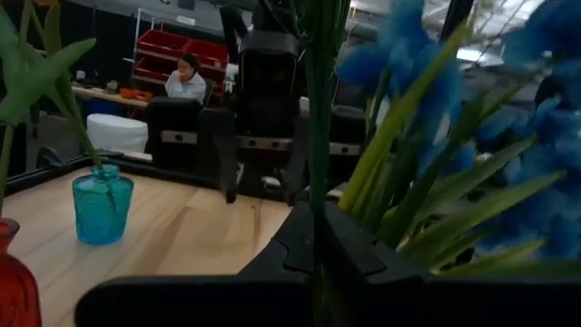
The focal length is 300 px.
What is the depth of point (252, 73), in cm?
23.7
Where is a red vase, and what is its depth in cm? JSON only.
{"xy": [19, 290], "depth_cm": 21.3}
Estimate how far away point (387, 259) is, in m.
0.065
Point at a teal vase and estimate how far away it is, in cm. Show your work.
Pixel: (102, 189)
Endpoints: (103, 166), (103, 243)
Size in the image = 243 - 166 = 77 px
Actual size ≈ 10.2 cm
Depth = focal length * actual size / size in the image = 300 * 10.2 / 77 = 39.7 cm
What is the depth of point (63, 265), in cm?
33.3
